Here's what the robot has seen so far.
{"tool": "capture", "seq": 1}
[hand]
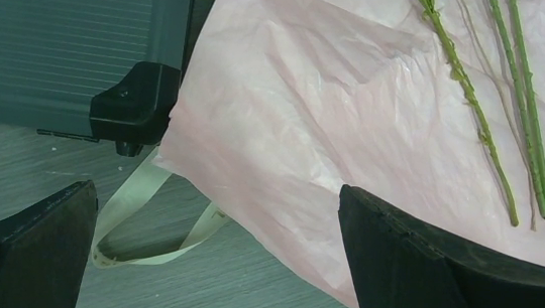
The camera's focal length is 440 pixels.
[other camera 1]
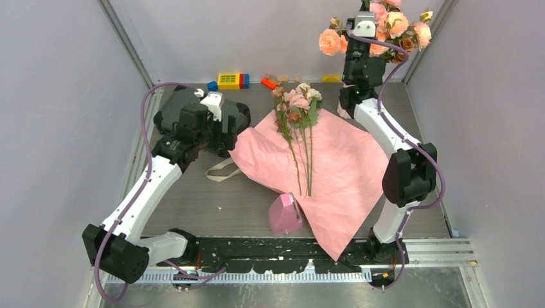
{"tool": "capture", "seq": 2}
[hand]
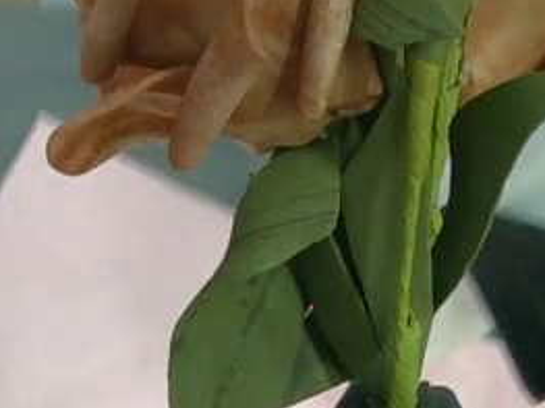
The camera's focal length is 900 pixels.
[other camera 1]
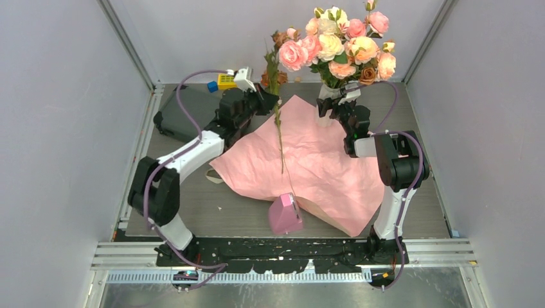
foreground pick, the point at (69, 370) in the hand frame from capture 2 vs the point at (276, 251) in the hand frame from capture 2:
The point at (276, 251) in the hand frame from capture 2.
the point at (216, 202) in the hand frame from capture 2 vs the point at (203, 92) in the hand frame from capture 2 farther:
The point at (216, 202) in the hand frame from capture 2.
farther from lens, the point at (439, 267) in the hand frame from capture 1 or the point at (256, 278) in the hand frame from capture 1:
The point at (256, 278) in the hand frame from capture 1.
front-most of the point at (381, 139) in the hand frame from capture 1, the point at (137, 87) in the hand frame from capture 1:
The point at (137, 87) in the hand frame from capture 1.
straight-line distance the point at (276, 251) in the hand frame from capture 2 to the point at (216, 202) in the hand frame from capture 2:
35.7 cm.
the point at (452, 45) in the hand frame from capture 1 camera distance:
39.1 cm.
